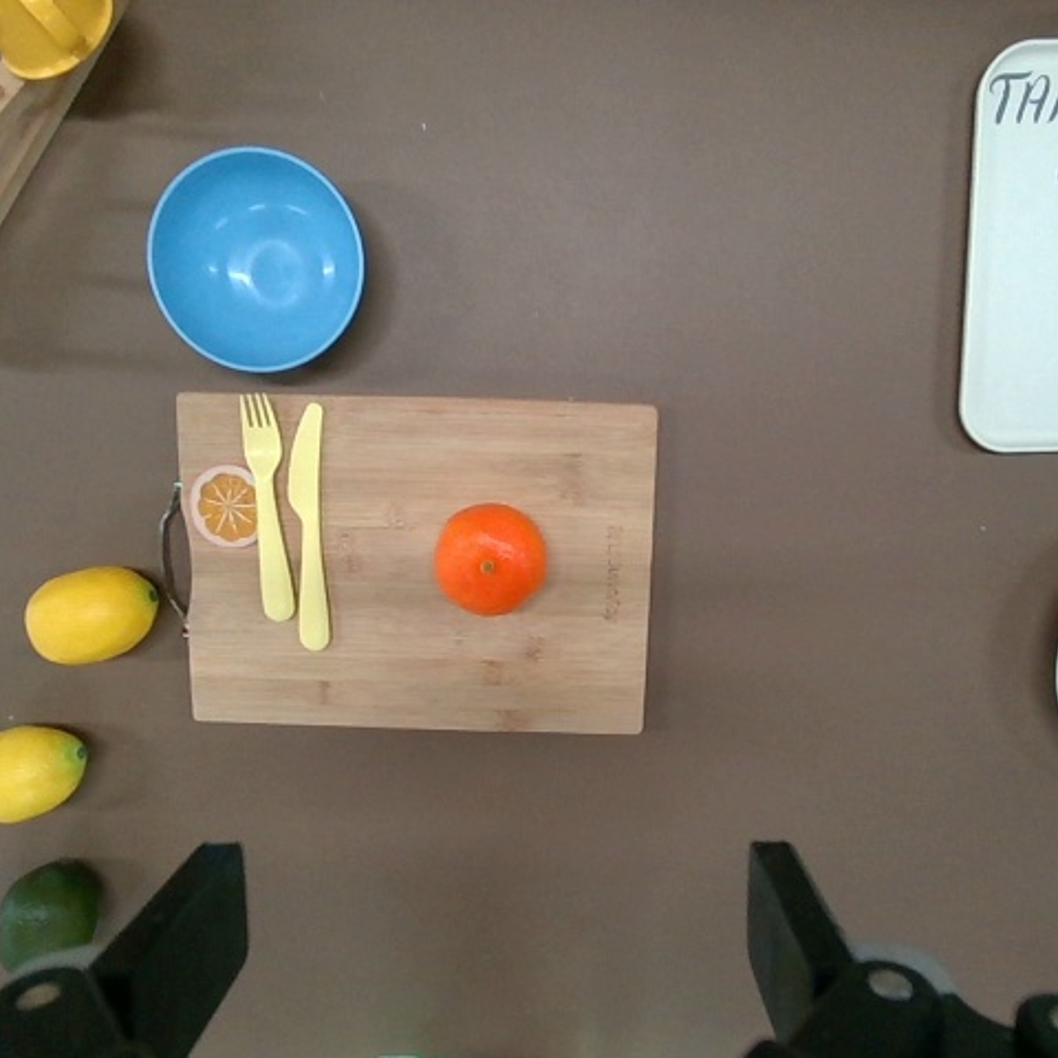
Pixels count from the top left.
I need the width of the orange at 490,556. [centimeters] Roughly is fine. 7 centimeters.
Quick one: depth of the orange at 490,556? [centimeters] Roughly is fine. 54 centimeters.
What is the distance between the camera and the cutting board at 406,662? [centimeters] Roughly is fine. 62 centimeters.
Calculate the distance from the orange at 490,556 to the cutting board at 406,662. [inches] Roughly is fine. 5 inches.
